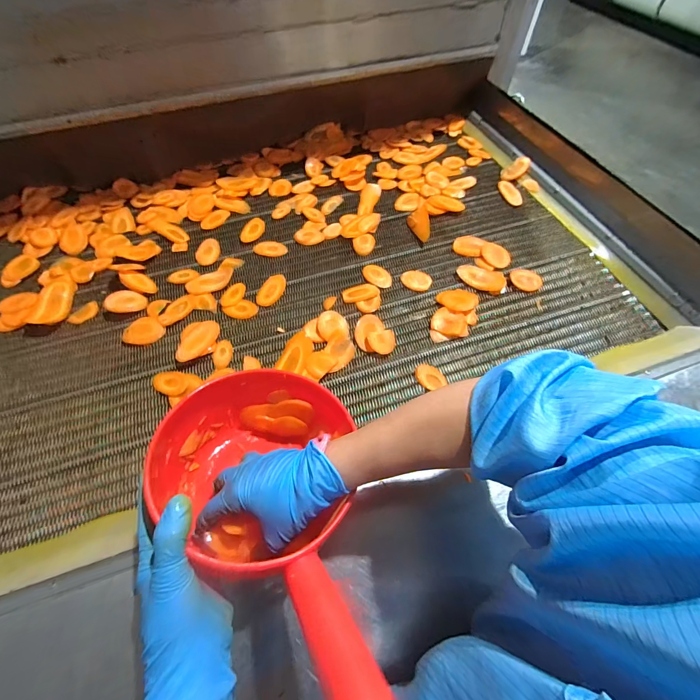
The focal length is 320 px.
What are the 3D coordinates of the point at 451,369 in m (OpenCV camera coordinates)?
(0.171, 0.032, 0.544)

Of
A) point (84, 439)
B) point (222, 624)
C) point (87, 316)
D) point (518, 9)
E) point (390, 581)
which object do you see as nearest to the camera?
point (222, 624)

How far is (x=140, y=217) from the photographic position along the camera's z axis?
0.735m

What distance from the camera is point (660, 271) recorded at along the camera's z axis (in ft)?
1.991

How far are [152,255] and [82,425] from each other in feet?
1.183

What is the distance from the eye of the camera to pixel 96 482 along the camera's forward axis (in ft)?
1.511

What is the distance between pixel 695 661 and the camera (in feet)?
0.388

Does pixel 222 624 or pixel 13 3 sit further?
pixel 13 3

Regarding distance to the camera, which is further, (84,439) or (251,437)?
(84,439)

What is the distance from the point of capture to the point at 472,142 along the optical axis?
88.1cm

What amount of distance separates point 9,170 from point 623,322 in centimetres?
132.6

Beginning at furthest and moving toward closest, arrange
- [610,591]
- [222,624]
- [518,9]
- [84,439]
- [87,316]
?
1. [518,9]
2. [87,316]
3. [84,439]
4. [222,624]
5. [610,591]

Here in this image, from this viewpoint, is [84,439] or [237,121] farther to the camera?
[237,121]

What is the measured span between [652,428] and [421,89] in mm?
1058

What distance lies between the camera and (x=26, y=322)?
56.7 centimetres

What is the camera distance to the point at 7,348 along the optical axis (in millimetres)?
558

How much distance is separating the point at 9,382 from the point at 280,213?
1.903ft

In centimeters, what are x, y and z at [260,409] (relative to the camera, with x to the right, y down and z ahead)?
(-11.3, 7.5, 40.9)

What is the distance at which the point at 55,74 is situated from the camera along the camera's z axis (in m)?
0.598

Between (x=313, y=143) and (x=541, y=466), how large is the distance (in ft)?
3.120

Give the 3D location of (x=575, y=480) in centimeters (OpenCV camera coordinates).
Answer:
(13.5, 7.8, 19.3)

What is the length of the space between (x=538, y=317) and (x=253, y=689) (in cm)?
64.8

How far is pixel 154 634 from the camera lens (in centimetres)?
22.4
